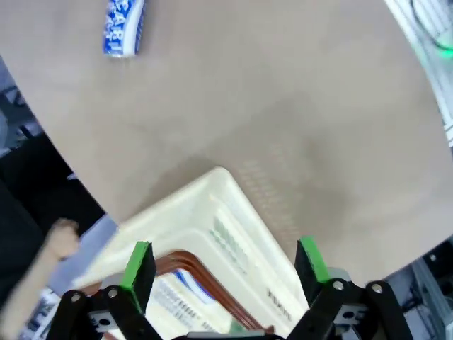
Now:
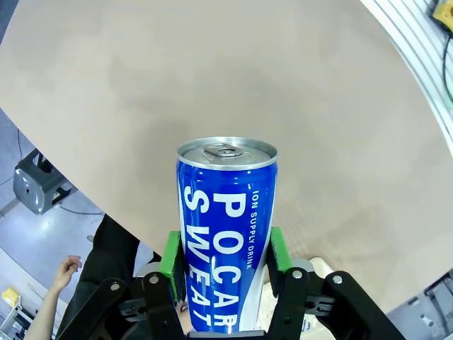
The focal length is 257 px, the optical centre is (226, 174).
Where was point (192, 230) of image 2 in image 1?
moved
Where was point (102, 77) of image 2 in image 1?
out of view
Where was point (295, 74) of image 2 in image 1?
out of view
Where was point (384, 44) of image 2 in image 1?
out of view
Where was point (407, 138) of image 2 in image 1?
[344, 12]
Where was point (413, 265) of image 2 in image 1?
[371, 226]
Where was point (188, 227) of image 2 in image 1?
moved
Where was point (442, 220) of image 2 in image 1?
[412, 157]
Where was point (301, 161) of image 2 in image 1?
[202, 20]
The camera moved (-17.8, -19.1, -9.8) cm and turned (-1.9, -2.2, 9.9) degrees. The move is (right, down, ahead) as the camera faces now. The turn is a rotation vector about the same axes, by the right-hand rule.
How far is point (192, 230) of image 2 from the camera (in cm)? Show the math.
Same point in image 1: it moved, so can't triangulate
Depth: about 12.0 cm
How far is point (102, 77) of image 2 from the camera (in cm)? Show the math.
Same point in image 1: out of view, so can't triangulate
Depth: about 37.3 cm
